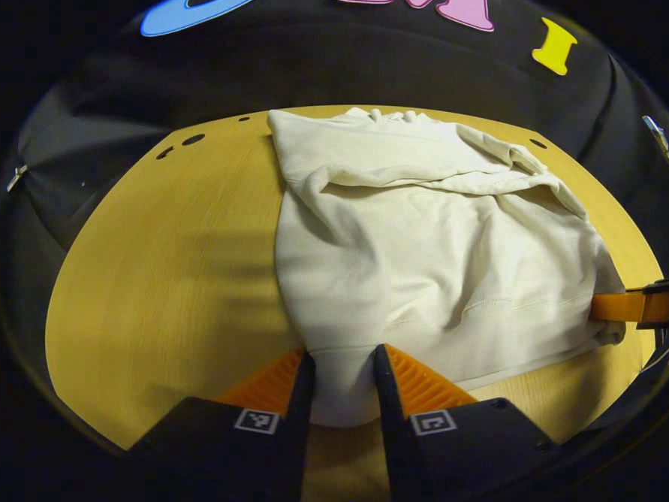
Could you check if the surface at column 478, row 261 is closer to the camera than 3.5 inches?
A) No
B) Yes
A
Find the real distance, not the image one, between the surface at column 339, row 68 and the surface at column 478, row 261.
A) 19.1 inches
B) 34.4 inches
A
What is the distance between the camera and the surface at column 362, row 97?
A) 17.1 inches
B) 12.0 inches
A
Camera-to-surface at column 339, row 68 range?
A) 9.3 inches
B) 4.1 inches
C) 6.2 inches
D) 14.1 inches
D
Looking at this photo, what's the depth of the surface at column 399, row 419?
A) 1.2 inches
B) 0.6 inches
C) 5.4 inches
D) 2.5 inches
D
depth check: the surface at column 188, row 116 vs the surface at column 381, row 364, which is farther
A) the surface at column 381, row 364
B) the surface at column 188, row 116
B
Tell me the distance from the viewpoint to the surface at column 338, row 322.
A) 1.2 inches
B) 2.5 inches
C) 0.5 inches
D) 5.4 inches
D
